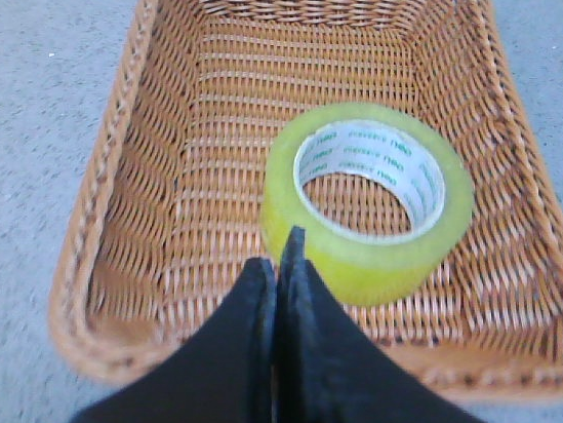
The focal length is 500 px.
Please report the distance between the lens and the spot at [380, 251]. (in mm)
240 mm
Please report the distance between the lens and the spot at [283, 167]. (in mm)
261 mm
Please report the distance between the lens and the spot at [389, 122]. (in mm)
289 mm
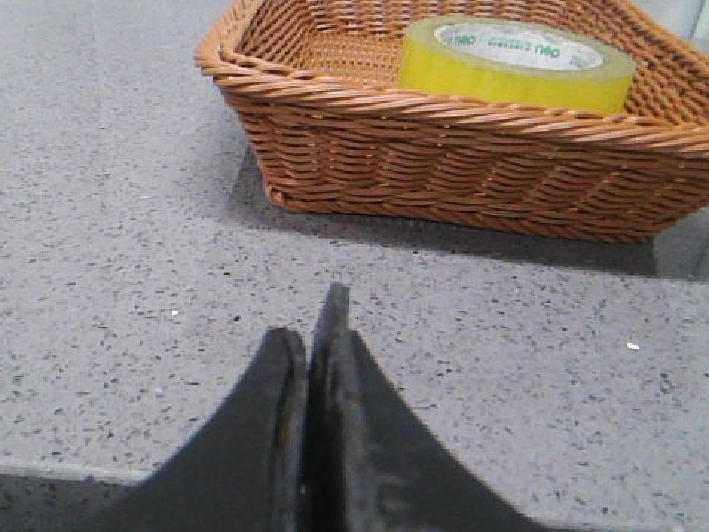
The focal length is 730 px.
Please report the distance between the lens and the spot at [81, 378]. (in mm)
213 mm
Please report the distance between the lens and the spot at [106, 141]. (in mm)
356 mm
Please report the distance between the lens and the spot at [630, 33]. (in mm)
445 mm
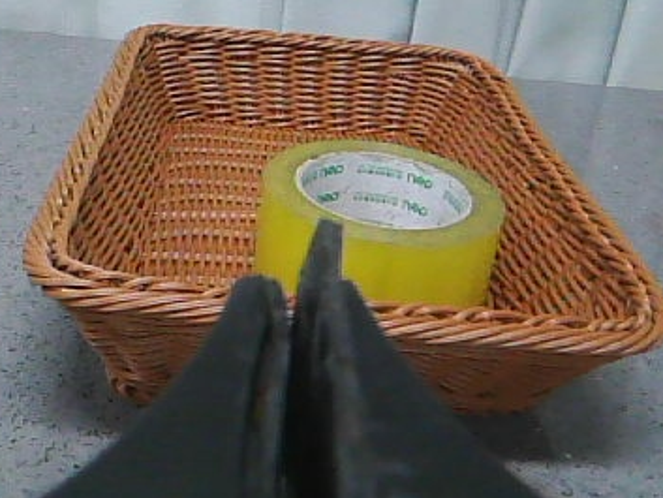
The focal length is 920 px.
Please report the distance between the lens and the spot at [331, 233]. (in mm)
124 mm
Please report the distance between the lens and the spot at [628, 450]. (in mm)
388 mm
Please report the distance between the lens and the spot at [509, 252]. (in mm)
467 mm
